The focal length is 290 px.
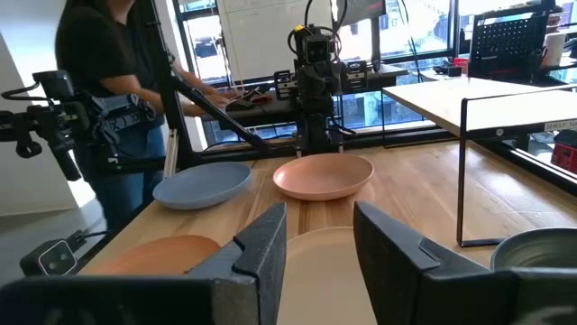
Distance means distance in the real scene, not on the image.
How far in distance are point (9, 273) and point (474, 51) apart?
3.366 metres

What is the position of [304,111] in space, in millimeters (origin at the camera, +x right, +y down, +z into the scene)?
(26, -128, 720)

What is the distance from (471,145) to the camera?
0.669 metres

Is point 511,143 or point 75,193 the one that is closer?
point 511,143

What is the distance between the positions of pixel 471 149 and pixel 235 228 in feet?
1.762

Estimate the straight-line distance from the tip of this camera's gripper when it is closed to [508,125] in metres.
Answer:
0.300

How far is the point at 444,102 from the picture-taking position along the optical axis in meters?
0.452

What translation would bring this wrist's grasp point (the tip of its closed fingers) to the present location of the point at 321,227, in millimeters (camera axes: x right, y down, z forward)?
(31, 79, 333)

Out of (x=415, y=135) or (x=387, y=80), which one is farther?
(x=387, y=80)

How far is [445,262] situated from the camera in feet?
0.205

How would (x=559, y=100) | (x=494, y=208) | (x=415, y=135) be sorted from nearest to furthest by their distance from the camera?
(x=559, y=100) → (x=494, y=208) → (x=415, y=135)

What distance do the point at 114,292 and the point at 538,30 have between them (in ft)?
9.713

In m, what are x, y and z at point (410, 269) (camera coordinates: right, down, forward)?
(0.026, 0.023, 0.064)

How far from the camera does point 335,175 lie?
614 mm

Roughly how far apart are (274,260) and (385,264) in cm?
2.9

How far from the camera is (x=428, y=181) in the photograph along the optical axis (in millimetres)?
536

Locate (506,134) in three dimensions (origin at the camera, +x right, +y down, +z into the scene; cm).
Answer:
(22.8, -3.2, 31.0)

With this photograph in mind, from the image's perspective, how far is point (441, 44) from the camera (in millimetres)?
3304

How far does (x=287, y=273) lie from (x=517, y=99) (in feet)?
1.144

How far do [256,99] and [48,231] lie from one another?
204.7 centimetres

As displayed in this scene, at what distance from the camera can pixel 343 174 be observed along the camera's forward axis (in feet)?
1.992

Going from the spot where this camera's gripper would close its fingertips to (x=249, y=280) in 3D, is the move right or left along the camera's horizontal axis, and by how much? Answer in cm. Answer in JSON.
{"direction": "left", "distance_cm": 1.9}

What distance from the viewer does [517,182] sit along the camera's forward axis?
0.485m

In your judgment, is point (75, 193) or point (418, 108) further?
point (75, 193)

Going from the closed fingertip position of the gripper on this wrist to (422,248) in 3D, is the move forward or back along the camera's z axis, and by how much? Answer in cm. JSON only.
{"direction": "back", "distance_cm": 4.0}

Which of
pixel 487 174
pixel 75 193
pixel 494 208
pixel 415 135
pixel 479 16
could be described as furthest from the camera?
pixel 75 193

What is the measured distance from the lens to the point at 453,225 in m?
0.402
